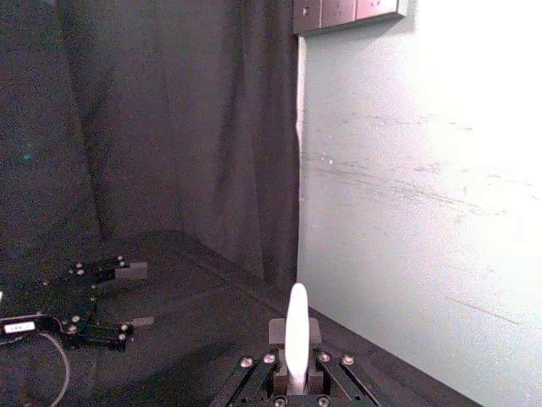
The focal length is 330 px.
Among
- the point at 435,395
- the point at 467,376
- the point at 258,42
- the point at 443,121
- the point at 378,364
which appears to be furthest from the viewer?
the point at 258,42

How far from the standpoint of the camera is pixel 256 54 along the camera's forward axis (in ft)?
2.628

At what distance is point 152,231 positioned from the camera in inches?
33.38

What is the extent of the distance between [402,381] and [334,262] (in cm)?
49.7

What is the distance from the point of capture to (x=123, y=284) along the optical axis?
1.935 feet

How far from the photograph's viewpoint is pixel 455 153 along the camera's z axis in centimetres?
61.3

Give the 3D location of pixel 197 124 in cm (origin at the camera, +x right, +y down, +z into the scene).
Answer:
(-17.6, -19.4, 80.8)

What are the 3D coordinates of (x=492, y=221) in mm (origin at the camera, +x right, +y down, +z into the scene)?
(394, 31, 586)

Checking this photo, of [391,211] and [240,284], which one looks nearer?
[240,284]

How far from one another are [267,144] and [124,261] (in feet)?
1.810

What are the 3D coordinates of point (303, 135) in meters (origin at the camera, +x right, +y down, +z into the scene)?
(0.088, -0.182, 0.880)

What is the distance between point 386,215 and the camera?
73.7 centimetres

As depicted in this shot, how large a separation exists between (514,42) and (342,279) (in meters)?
0.595

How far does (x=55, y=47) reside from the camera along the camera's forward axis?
63.1 cm

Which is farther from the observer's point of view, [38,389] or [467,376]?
[467,376]

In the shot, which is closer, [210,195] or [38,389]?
[38,389]

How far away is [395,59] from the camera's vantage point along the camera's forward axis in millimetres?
666

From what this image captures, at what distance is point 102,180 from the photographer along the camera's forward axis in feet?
2.464

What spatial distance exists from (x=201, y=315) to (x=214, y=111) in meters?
0.501

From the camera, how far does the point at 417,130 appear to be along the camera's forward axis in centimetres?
65.7

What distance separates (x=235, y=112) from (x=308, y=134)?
0.646ft

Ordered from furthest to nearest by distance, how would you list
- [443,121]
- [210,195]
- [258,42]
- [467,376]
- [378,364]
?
1. [210,195]
2. [258,42]
3. [467,376]
4. [443,121]
5. [378,364]
